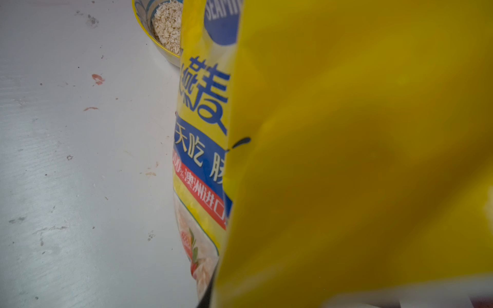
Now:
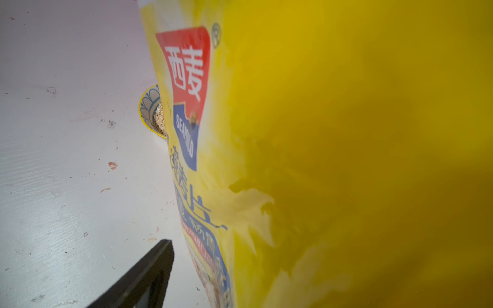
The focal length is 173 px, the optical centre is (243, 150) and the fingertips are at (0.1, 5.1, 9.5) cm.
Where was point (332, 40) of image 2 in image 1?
out of view
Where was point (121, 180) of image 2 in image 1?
[110, 100]
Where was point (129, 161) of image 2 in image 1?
[120, 77]
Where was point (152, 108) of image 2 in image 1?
[150, 7]
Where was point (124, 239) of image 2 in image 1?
[117, 169]
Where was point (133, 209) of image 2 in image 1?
[127, 138]
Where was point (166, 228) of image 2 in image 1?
[167, 165]
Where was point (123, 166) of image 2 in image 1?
[112, 83]
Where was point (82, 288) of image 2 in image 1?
[71, 215]
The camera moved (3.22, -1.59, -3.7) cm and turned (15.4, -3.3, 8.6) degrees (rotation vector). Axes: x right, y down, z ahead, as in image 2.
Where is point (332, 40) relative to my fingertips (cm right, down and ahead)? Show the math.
In image 1: out of view, so can't triangulate
Depth ≈ 5.9 cm
Right of the camera ≈ 3.1 cm
Down from the camera ≈ -3.5 cm
From the fingertips = (right, down, depth) − fingertips = (3.1, -3.5, 5.9) − (0.1, 5.1, 9.5) = (3.0, -8.6, -3.6) cm
Is that point where the fingertips would close? no
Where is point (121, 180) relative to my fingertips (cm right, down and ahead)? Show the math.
In image 1: (110, 100)
Lens distortion: small, but non-square pixels can throw off triangulation
Depth ≈ 24.3 cm
Right of the camera ≈ -17.2 cm
Down from the camera ≈ 3.9 cm
From the fingertips = (right, down, depth) − fingertips = (-17.2, 3.9, 24.3) − (0.1, 5.1, 9.5) = (-17.3, -1.2, 14.8) cm
Is that point where the fingertips would close? no
